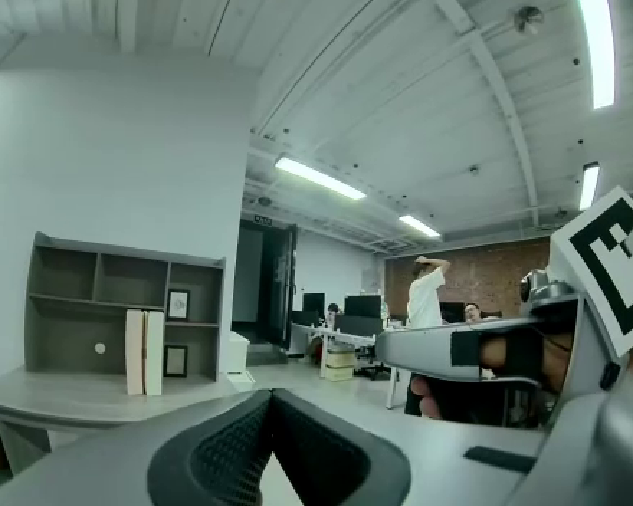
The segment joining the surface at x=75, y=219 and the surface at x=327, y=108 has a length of 207.8 cm.
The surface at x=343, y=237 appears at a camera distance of 474.4 cm.
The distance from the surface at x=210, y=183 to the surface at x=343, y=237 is 382.6 cm.
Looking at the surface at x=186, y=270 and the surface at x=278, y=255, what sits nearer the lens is the surface at x=186, y=270.
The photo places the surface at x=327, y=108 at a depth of 189.4 cm.
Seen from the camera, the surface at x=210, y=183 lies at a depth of 108.8 cm.
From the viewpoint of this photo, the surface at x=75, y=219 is 61.9 cm away.
